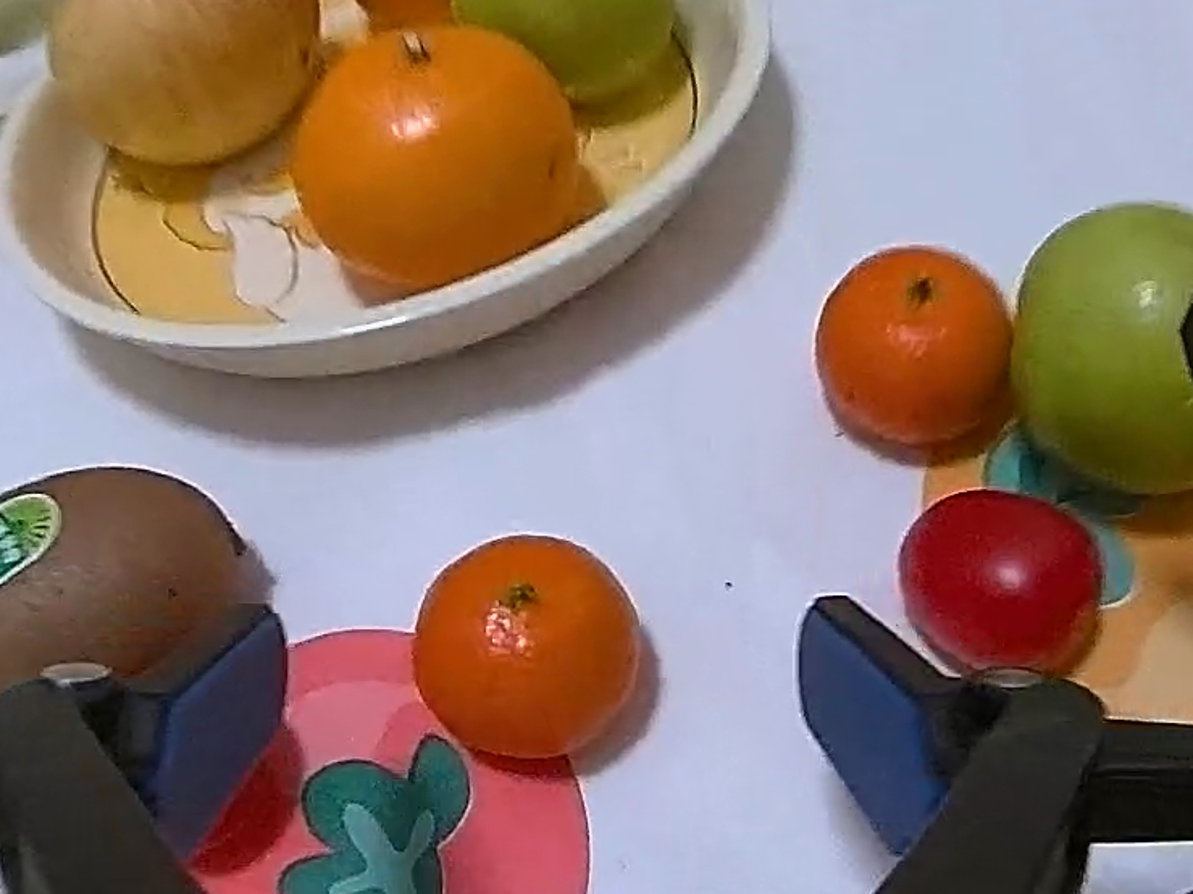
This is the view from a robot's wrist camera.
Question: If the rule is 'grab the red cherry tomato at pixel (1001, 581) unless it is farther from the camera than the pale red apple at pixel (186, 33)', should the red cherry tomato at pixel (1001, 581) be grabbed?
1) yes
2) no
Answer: 1)

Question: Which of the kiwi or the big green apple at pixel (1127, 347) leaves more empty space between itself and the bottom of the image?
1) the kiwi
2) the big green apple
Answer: 2)

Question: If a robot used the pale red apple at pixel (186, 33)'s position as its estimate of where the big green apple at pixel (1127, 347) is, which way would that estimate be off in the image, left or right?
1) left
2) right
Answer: 1)

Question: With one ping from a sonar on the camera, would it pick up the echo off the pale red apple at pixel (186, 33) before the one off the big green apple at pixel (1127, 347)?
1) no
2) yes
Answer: 1)

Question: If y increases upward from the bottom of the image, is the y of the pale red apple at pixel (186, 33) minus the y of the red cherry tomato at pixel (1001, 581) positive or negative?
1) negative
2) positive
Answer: 2)

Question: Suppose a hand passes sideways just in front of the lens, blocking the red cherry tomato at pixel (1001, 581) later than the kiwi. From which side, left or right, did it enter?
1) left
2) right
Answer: 1)

